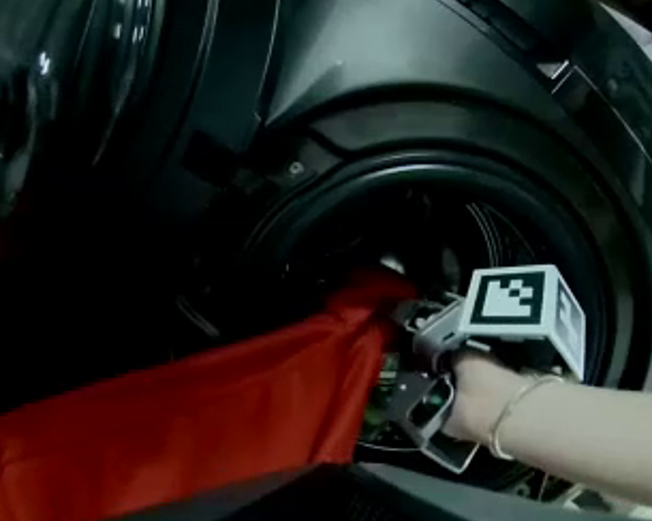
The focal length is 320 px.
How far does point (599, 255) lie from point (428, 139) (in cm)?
18.5

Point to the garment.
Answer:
(140, 440)

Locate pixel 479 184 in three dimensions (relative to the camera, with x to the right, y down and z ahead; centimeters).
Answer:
(12.3, -6.4, 24.7)

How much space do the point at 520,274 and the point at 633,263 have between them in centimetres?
13.6

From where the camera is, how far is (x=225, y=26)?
15.4 cm

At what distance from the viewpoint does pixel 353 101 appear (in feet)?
0.793

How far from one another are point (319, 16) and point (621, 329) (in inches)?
15.48

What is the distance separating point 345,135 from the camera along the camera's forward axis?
0.252 m

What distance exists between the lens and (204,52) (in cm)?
15.6

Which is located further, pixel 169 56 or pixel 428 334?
pixel 428 334

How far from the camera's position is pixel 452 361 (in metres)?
0.227

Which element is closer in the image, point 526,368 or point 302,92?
point 526,368

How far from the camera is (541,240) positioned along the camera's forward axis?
0.258 meters

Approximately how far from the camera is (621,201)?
0.220 meters

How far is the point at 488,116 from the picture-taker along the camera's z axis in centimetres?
23.1

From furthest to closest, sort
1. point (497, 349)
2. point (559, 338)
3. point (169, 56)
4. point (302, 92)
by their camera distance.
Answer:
point (302, 92) → point (497, 349) → point (559, 338) → point (169, 56)

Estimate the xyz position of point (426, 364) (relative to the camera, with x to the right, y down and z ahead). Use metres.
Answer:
(0.078, 0.080, 0.235)

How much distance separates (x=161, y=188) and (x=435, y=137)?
201mm
